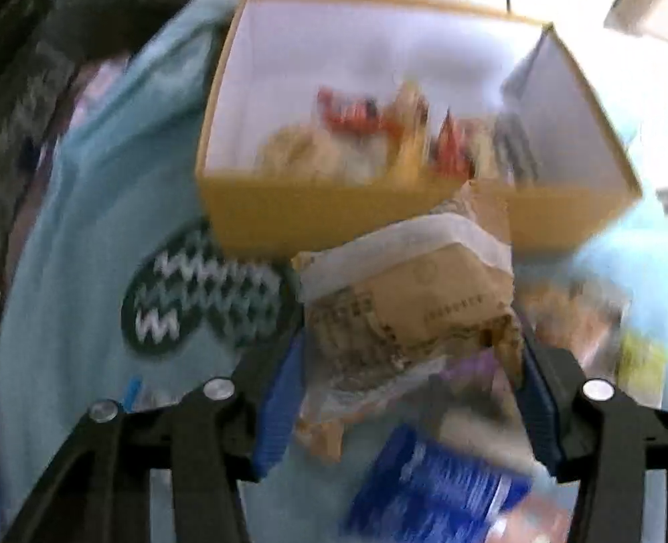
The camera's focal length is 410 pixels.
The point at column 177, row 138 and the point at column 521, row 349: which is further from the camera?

the point at column 177, row 138

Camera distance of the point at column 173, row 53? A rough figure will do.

33 centimeters

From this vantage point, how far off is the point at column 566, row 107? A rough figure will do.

33 centimeters

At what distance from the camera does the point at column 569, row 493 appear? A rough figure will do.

26 centimeters

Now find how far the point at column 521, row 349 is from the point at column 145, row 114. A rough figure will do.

39 centimeters

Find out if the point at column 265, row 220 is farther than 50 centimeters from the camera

no

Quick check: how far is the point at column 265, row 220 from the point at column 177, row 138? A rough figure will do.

18 centimeters

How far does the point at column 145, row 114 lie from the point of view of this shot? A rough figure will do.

35 centimeters

